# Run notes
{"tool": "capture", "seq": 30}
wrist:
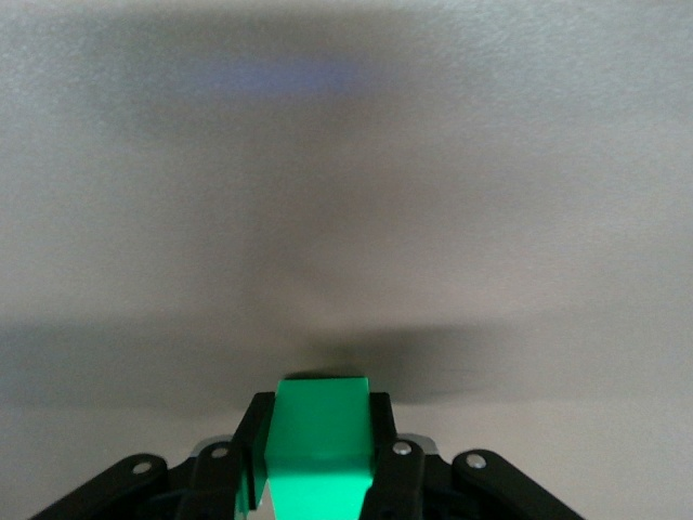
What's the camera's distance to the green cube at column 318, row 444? around 13.4 cm
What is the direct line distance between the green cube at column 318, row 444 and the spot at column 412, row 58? around 11.8 cm
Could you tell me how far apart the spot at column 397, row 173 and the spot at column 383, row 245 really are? around 2.4 cm
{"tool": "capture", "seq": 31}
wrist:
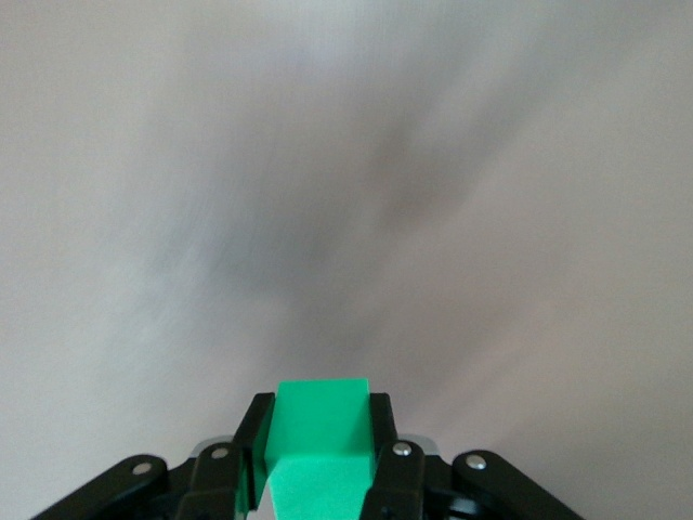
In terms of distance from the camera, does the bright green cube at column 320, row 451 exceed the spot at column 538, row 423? no
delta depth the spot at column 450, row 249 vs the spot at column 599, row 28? around 5.7 cm
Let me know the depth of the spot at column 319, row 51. around 19.7 cm
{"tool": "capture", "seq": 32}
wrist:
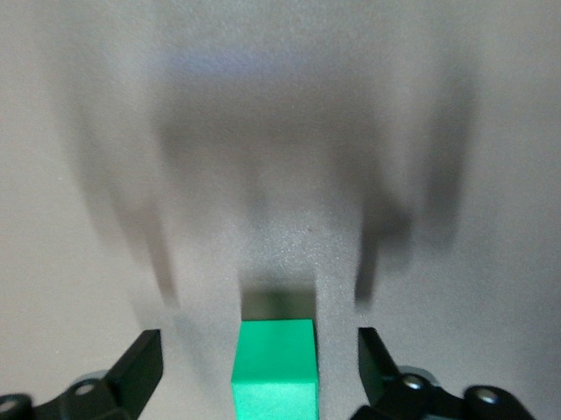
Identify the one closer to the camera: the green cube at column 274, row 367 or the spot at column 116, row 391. the spot at column 116, row 391
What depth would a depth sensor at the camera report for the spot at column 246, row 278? around 15.8 cm
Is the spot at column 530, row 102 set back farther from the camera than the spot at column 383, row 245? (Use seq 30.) no
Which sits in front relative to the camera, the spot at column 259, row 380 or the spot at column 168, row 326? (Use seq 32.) the spot at column 259, row 380
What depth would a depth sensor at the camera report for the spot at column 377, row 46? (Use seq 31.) around 19.6 cm
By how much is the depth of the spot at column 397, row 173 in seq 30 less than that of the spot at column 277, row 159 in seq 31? 9.6 cm
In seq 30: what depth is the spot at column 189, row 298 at around 14.8 cm
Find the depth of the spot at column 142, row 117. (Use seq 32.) around 12.8 cm
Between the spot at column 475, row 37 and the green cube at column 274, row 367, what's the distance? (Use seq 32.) around 14.1 cm
